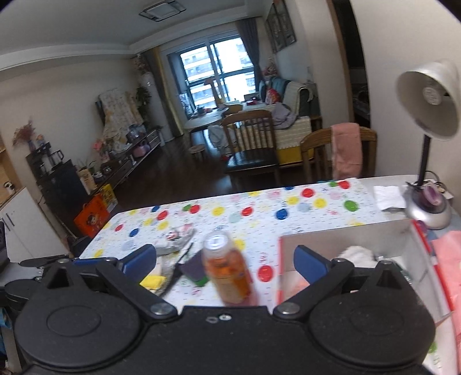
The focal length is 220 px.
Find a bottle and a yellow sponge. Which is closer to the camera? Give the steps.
Bottle: pixel (228, 271), depth: about 28.5 cm
Yellow sponge: pixel (154, 281), depth: about 42.1 cm
Compare the depths: 28.5 < 42.1
Closer: bottle
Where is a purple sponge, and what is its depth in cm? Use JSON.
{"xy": [196, 267], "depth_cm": 45.4}
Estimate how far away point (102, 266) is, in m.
0.08
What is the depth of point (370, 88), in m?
0.78
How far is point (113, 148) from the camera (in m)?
3.12
